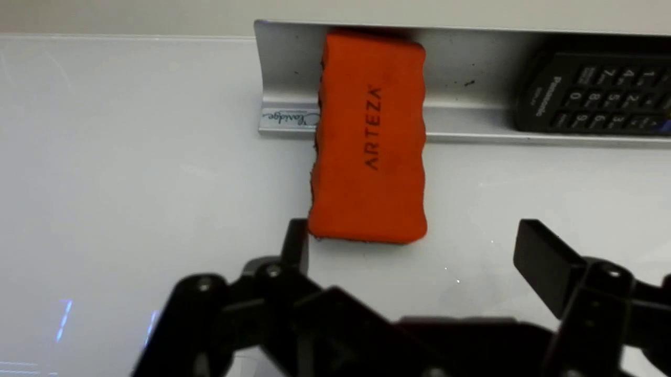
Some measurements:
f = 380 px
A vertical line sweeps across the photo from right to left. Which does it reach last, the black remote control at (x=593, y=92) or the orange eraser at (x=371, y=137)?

the orange eraser

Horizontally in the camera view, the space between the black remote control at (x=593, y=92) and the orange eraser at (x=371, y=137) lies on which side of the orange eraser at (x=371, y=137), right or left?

right

